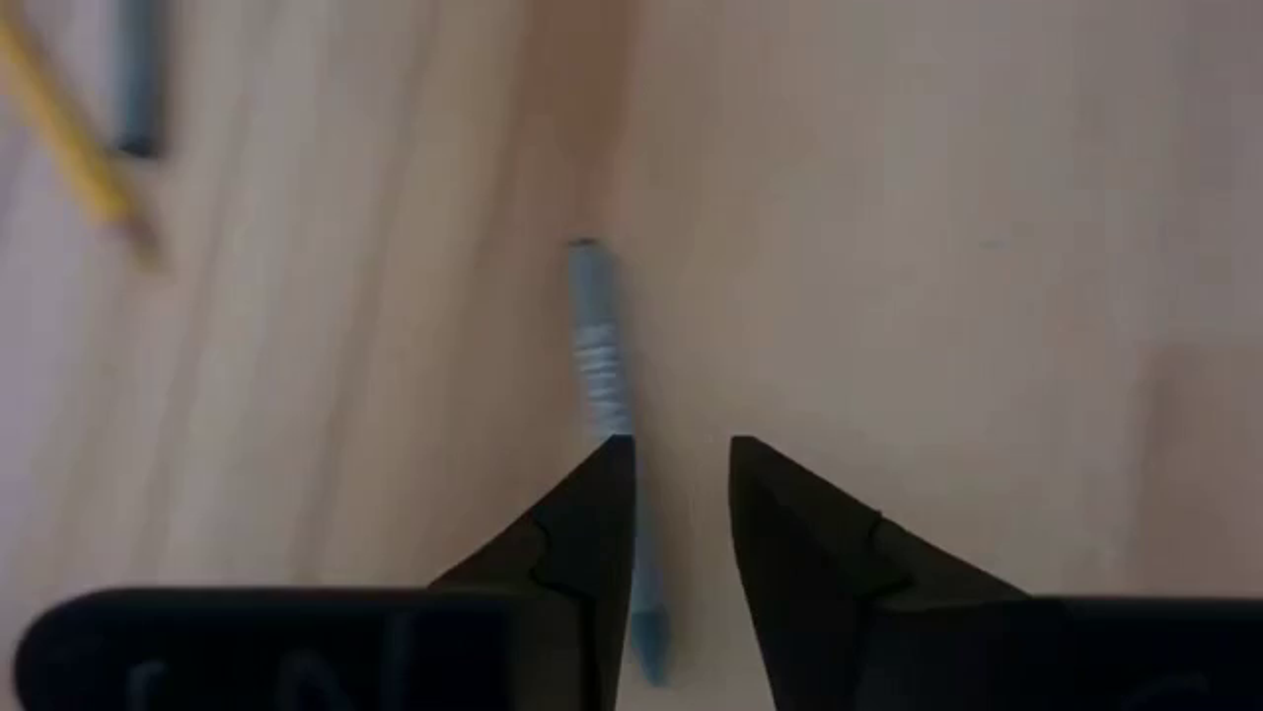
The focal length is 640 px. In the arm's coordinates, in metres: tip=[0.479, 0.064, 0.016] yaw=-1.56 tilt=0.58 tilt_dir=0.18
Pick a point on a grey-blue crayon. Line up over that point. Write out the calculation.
Grey-blue crayon: pixel (594, 305)
Going straight down, the gripper lands at: (697, 477)
Offset right in the picture ≈ -0.020 m
Offset up in the picture ≈ 0.035 m
Picture right, in the arm's axes = (cos(yaw), sin(yaw)) = (cos(-1.56), sin(-1.56)) = (0.011, -1.000)
Picture up, in the arm's axes = (-sin(yaw), cos(yaw)) = (1.000, 0.011)
Move = offset right × picture right + offset up × picture up = -0.020 × (0.011, -1.000) + 0.035 × (1.000, 0.011) = (0.035, 0.020) m
New position = tip + move = (0.479, 0.064) + (0.035, 0.020) = (0.514, 0.084) m
Distance to move = √(0.035² + 0.020²) = 0.040 m
Lined up already (within 0.02 m)? 0.040 ≥ 0.02, so no
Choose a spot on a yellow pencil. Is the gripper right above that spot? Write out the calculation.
Yellow pencil: pixel (54, 117)
Going straight down, the gripper lands at: (697, 477)
Offset right in the picture ≈ -0.149 m
Offset up in the picture ≈ 0.085 m
Picture right, in the arm's axes = (cos(yaw), sin(yaw)) = (cos(-1.56), sin(-1.56)) = (0.011, -1.000)
Picture up, in the arm's axes = (-sin(yaw), cos(yaw)) = (1.000, 0.011)
Move = offset right × picture right + offset up × picture up = -0.149 × (0.011, -1.000) + 0.085 × (1.000, 0.011) = (0.083, 0.150) m
New position = tip + move = (0.479, 0.064) + (0.083, 0.150) = (0.562, 0.214) m
Distance to move = √(0.083² + 0.150²) = 0.171 m
Lined up (within 0.02 m)? 0.171 ≥ 0.02, so no
